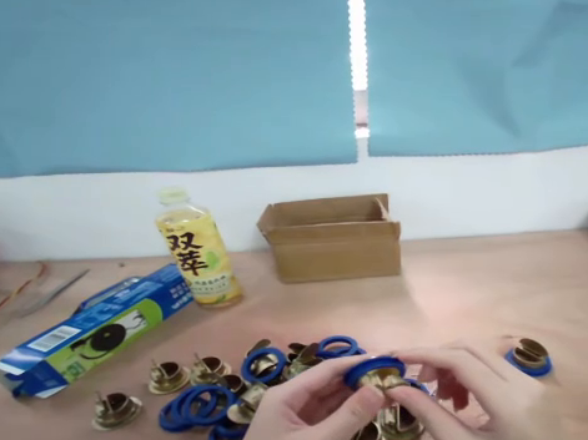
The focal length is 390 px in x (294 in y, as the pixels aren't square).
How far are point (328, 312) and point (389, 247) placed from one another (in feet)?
0.452

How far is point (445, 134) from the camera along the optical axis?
571mm

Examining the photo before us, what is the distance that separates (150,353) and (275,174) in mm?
373

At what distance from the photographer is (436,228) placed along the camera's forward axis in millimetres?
622

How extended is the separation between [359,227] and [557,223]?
0.375 meters

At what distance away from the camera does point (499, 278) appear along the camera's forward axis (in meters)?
0.489

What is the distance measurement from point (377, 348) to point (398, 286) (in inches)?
5.41

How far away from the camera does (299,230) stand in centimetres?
50.1

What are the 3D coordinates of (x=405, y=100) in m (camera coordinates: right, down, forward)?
(0.158, -0.221, 0.557)

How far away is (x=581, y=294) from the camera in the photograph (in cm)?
42.7

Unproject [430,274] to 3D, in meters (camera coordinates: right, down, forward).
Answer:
(0.194, 0.102, 0.527)

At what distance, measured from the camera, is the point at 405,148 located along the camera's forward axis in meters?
0.589

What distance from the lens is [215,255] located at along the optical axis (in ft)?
1.633

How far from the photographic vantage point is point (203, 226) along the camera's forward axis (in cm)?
47.3

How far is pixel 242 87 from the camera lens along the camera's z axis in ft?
1.818

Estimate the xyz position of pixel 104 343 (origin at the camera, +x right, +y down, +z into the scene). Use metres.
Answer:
(-0.208, 0.185, 0.469)

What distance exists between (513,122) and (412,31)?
21.5cm
